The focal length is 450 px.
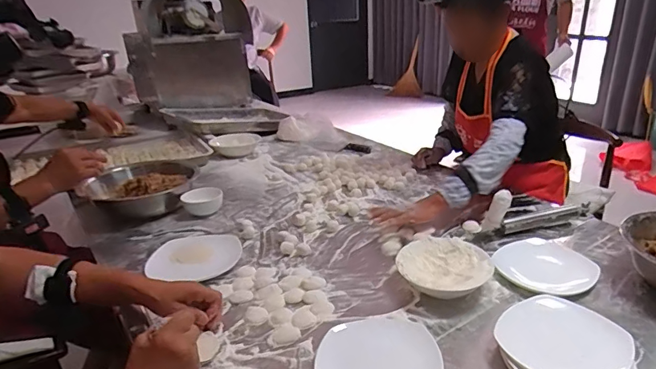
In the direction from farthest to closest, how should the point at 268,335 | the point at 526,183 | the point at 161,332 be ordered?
the point at 526,183 → the point at 268,335 → the point at 161,332

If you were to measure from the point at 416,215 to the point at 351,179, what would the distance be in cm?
31.1

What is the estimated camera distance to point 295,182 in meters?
1.30

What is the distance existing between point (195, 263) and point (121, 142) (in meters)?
0.99

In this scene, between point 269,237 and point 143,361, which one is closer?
point 143,361

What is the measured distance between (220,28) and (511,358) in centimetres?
166.6

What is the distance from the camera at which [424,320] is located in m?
0.72

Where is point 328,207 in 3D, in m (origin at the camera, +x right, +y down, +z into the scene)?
(0.004, 0.058, 1.128)

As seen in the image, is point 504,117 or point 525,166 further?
point 525,166

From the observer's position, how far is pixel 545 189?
1206mm

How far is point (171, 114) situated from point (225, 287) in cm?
112.2

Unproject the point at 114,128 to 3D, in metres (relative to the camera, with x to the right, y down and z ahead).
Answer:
(-0.683, -0.178, 1.550)

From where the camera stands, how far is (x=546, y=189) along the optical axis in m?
1.21

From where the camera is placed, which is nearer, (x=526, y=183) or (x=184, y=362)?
(x=184, y=362)

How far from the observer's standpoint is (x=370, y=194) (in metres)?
1.21

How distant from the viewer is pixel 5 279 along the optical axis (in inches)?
27.43

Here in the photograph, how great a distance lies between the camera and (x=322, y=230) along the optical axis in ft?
3.39

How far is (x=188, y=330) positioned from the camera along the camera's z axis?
588mm

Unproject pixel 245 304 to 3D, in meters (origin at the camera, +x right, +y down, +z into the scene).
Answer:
(-0.143, 0.211, 0.798)

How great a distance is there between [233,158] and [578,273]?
3.587ft

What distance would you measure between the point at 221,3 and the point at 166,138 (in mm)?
552

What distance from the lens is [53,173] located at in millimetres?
925

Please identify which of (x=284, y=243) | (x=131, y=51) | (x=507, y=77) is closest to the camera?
(x=284, y=243)
